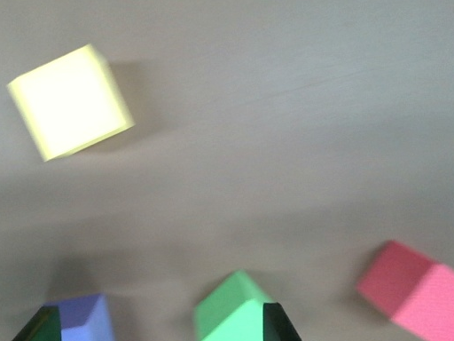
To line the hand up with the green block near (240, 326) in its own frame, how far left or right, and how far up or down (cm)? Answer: Right 5.7 centimetres, then down 6.8 centimetres.
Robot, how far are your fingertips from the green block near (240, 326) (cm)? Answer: Approx. 13.9 centimetres.
